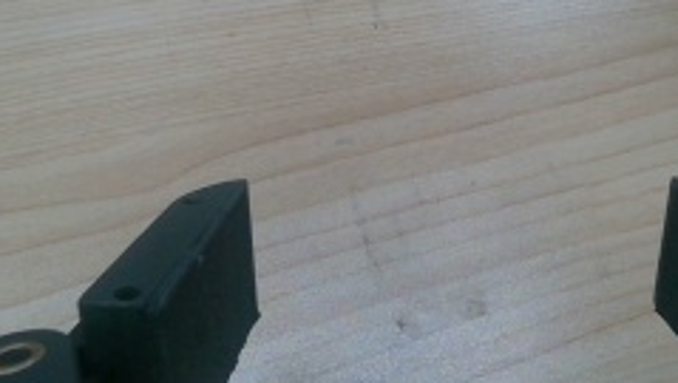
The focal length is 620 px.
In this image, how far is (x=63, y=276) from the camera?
0.157 m

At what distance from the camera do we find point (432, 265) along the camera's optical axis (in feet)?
0.505

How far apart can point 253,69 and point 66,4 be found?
67 mm

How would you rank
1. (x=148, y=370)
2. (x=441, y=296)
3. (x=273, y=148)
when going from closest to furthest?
(x=148, y=370) → (x=441, y=296) → (x=273, y=148)

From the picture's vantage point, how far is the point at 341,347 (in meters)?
0.145

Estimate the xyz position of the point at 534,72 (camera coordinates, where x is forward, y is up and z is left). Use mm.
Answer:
(183, 36, -60)

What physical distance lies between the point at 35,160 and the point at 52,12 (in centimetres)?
5.6

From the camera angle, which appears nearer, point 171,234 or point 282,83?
point 171,234

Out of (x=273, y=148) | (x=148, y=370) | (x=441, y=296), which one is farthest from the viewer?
(x=273, y=148)

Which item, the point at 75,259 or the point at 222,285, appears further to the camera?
the point at 75,259

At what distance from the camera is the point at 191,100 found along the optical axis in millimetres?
182

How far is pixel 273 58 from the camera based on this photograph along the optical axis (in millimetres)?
189

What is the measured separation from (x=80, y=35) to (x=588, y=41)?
0.520ft

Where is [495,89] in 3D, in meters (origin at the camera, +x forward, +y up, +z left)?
(0.180, 0.031, -0.047)

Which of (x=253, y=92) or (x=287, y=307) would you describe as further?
(x=253, y=92)

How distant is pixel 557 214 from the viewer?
0.159 metres

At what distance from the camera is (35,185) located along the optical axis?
0.559 ft

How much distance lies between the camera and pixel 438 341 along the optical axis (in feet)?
0.473

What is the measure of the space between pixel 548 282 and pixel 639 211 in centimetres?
3.4

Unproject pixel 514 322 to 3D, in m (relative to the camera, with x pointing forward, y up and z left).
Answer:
(0.146, -0.031, -0.043)

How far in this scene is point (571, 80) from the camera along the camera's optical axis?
181mm

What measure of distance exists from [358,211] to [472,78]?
0.056 meters
